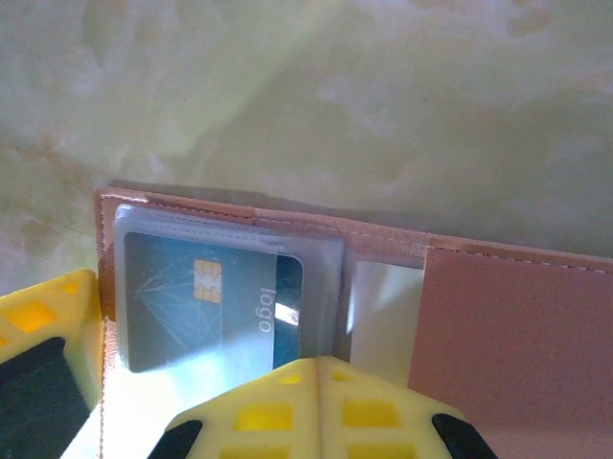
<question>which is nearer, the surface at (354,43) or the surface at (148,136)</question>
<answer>The surface at (354,43).</answer>
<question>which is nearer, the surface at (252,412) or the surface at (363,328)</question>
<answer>The surface at (252,412).</answer>
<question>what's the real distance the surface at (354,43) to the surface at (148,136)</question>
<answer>Approximately 65 mm.</answer>
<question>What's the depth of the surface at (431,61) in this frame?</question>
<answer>Approximately 81 mm.</answer>
